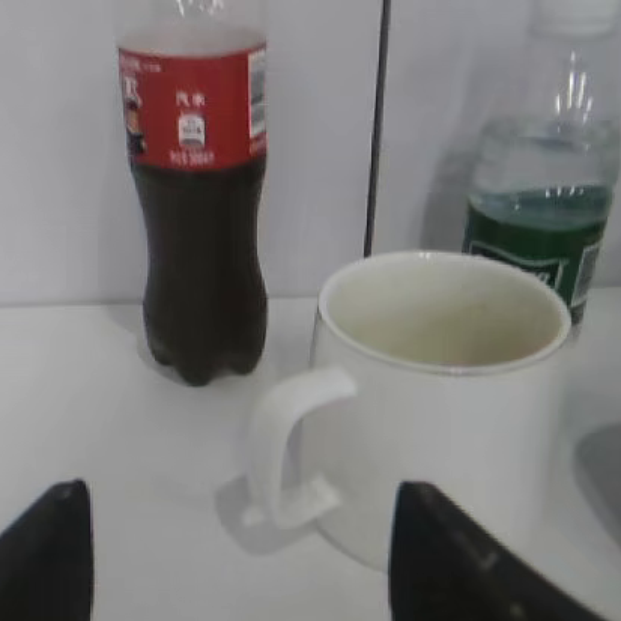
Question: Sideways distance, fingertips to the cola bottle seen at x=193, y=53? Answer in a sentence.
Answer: The lateral move that lines the hand up with the cola bottle is 15 mm left.

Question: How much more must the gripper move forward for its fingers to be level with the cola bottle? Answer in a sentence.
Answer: Moving straight along its axis, the tool tip reaches the level of the cola bottle after 204 mm.

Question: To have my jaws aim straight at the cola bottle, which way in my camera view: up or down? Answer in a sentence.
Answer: In the wrist camera image, pointing straight at the cola bottle requires the gripper to move up.

